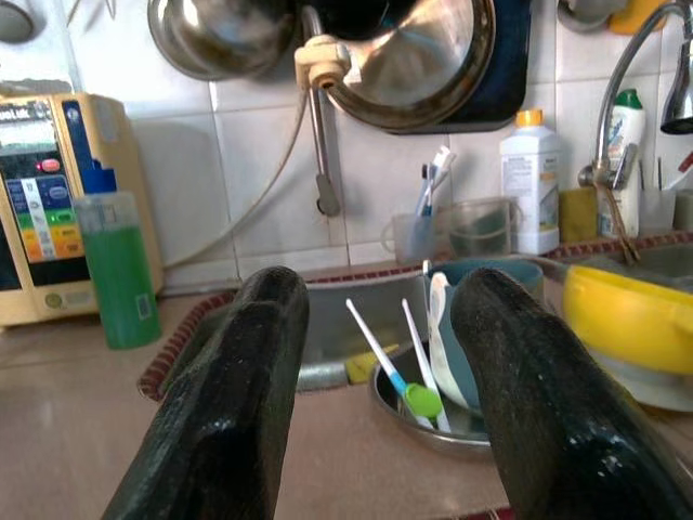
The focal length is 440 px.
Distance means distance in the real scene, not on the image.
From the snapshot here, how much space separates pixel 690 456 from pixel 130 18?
807 mm

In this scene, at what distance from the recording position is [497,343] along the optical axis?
82 mm

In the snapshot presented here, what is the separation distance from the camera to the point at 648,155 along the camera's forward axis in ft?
2.57

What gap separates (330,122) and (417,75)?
15.6cm

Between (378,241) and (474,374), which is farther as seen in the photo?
(378,241)

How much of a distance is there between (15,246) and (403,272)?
1.699 feet

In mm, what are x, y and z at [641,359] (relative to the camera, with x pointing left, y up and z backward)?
(-182, -64, -267)

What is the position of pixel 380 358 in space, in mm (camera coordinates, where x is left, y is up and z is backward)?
(-25, -78, -332)

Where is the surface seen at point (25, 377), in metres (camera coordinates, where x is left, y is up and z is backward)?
(0.328, -0.124, -0.440)

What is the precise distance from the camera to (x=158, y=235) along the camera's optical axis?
70.8 centimetres

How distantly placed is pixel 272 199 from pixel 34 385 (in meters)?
0.41

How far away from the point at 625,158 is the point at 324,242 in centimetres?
50.9

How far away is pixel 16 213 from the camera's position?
0.52m

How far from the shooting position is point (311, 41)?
50.4 centimetres

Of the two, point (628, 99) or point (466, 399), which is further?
point (628, 99)

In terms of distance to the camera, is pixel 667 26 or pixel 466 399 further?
pixel 667 26

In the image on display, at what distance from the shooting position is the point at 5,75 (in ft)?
2.11

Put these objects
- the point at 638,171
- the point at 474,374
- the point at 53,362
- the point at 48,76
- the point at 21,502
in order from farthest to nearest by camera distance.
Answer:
the point at 638,171 > the point at 48,76 > the point at 53,362 > the point at 21,502 > the point at 474,374

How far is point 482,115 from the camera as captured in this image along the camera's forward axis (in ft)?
2.30

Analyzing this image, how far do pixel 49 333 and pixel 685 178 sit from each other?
1017 mm

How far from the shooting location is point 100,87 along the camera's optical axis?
66.1cm

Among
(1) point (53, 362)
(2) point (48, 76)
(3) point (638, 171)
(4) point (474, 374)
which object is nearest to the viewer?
(4) point (474, 374)

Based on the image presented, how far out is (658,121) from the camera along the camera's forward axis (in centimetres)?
77.3
